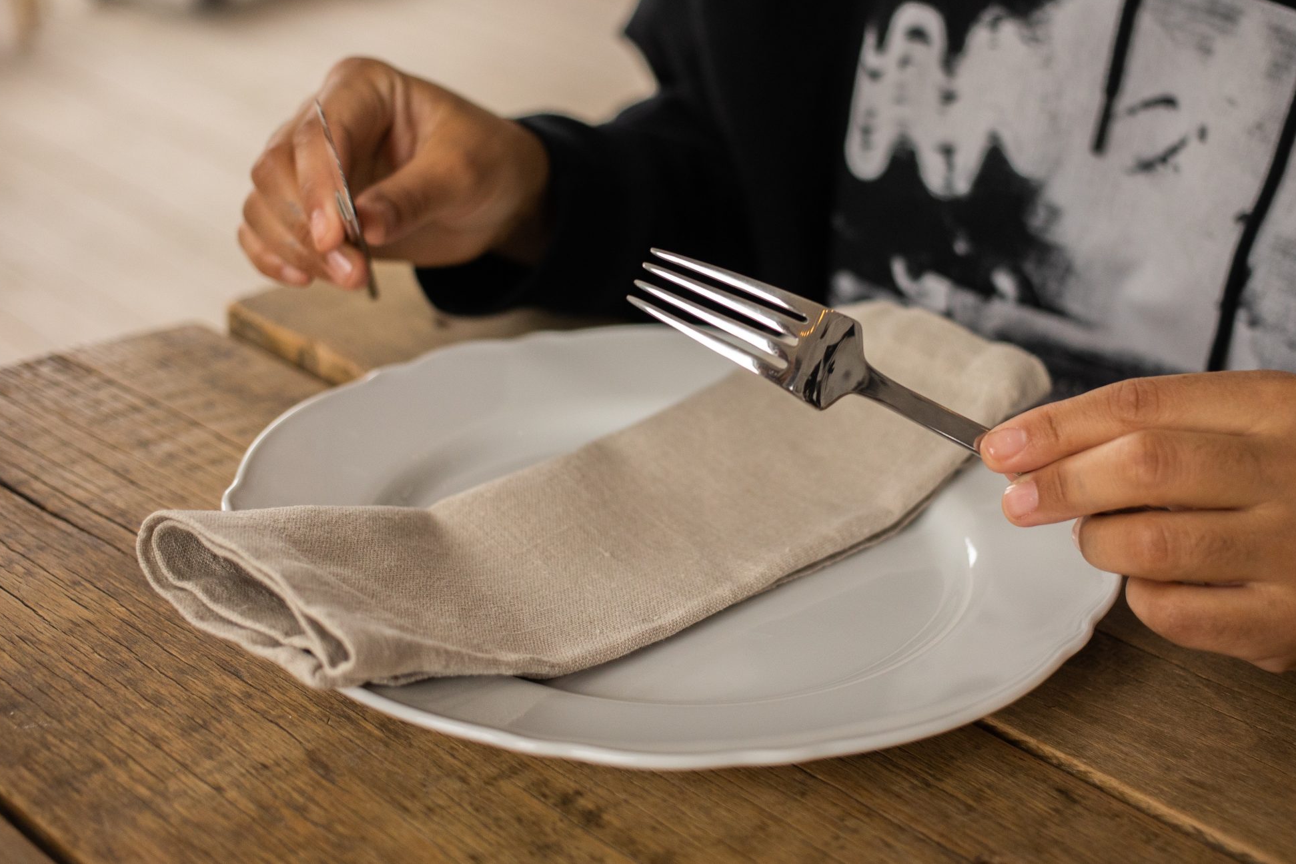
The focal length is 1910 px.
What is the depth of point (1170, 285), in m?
0.76
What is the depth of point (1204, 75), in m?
0.74
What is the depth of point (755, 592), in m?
0.55
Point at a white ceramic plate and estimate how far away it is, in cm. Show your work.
Location: (735, 661)
Edge pixels: (263, 436), (1035, 682)
Size in pixels = √((1035 − 263)² + (682 − 436)²) = 810 px
Real size ≈ 23.1 cm
Distance = focal length × real size ÷ size in pixels = 1910 × 23.1 ÷ 810 = 54.5 cm
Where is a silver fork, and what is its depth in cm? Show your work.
Location: (786, 340)
Edge pixels: (642, 269), (980, 436)
Size in pixels = √((980 − 642)² + (436 − 269)²) = 377 px
Real size ≈ 11.1 cm
Distance = focal length × real size ÷ size in pixels = 1910 × 11.1 ÷ 377 = 56.2 cm
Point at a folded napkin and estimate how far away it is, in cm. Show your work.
Location: (589, 528)
Edge pixels: (193, 624), (1040, 391)
Size in pixels = √((1040 − 193)² + (624 − 391)²) = 878 px
Real size ≈ 25.3 cm
Distance = focal length × real size ÷ size in pixels = 1910 × 25.3 ÷ 878 = 55.0 cm
